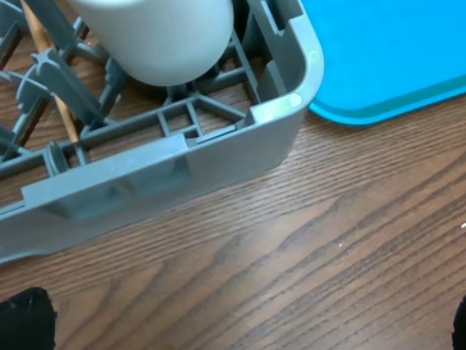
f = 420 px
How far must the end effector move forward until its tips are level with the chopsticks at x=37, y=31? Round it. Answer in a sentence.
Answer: In the pointing direction, the distance still to close between the jaws and the chopsticks at x=37, y=31 is 7 inches.
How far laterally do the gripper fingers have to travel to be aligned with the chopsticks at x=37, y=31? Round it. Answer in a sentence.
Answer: The sideways correction needed to align the end effector with the chopsticks at x=37, y=31 is 5 inches to the left.
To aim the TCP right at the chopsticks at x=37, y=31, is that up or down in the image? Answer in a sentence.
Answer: To point straight at the chopsticks at x=37, y=31, the robot's hand shifts in its camera picture up.
